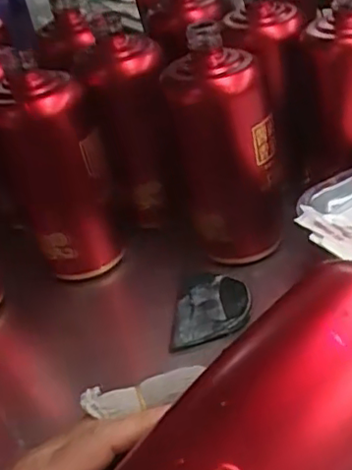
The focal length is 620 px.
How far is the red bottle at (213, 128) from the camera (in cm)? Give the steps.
Opposite edges: (198, 23), (253, 262)
Actual size: about 19.7 cm
Size in pixels = sqrt((253 - 198)^2 + (262 - 23)^2) = 245 px
Distance = focal length * actual size / size in pixels = 620 * 19.7 / 245 = 49.9 cm
